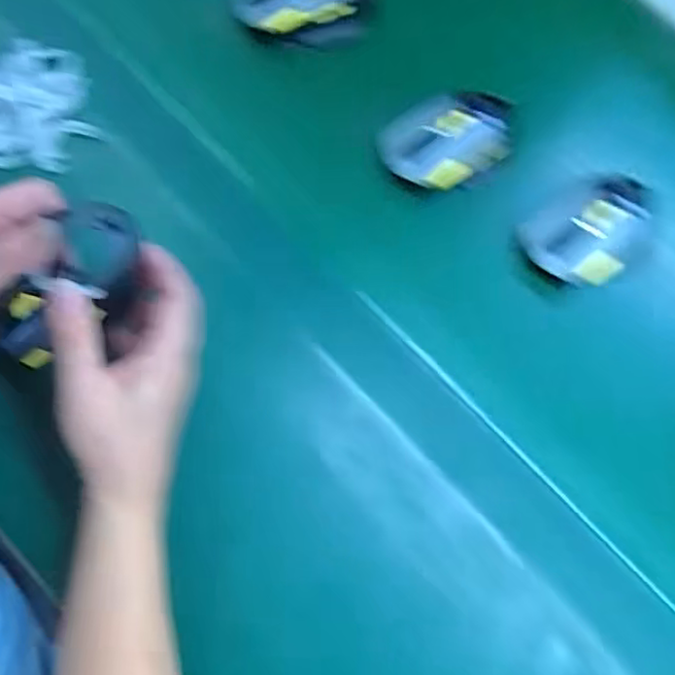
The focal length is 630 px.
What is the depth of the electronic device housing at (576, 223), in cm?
47.4
